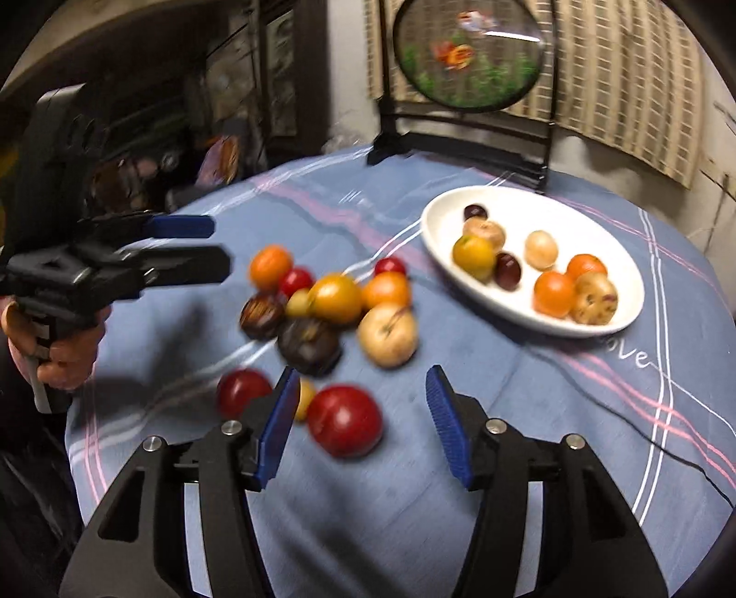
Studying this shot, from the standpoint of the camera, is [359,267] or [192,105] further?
[192,105]

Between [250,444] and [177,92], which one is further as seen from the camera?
[177,92]

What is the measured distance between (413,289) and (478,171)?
0.381 meters

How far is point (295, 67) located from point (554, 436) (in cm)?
183.0

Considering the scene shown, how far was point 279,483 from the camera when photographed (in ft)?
0.428

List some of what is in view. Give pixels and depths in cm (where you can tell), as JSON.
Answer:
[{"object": "red fruit", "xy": [345, 426], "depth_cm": 12.7}, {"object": "white oval plate", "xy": [437, 216], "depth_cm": 29.4}, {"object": "black stand", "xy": [465, 124], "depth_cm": 43.1}, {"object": "thin black cable", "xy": [645, 436]}]

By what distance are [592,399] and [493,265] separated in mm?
138

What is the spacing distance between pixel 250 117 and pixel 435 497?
92.73 inches

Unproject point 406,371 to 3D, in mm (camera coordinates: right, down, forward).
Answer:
(28, 48, 185)

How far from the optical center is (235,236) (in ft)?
1.116

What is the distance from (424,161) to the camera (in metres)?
0.511

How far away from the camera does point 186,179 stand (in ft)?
9.433

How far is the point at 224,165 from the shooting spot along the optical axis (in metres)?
1.697

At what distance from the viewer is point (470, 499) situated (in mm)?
114

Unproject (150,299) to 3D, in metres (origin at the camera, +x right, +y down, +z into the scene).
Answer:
(-0.251, -0.001, 0.262)

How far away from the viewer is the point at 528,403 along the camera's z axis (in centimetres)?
15.3

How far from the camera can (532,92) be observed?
0.627m

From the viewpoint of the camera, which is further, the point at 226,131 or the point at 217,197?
the point at 226,131
